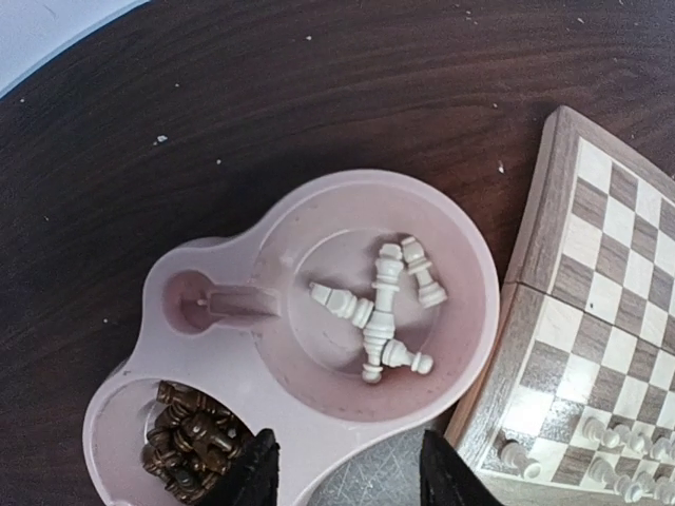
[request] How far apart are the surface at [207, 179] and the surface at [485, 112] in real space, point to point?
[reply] About 209 mm apart.
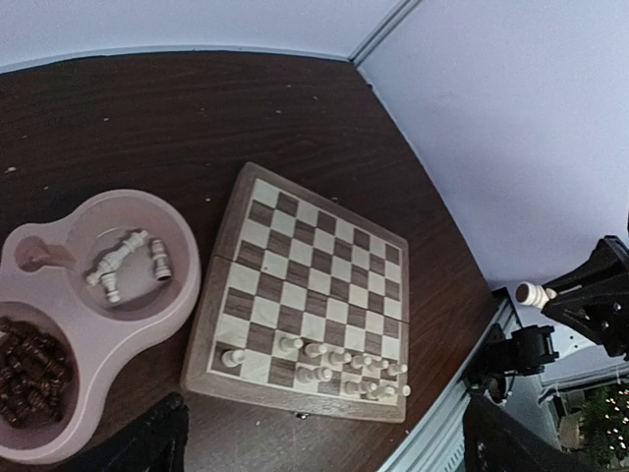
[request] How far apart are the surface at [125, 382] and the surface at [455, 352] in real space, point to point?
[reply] About 513 mm apart.
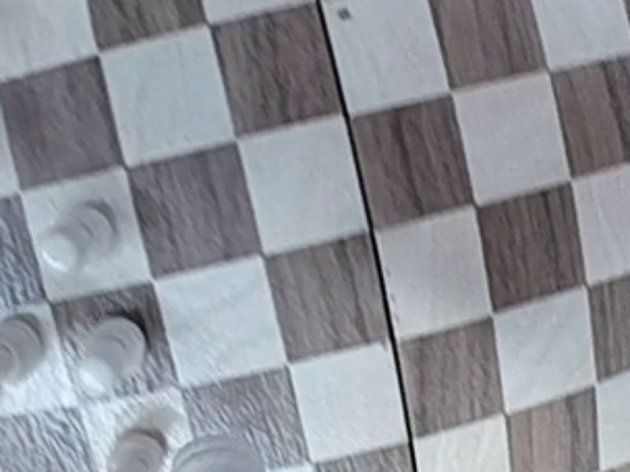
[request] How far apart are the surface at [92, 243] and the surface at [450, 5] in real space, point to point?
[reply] About 114 mm apart.
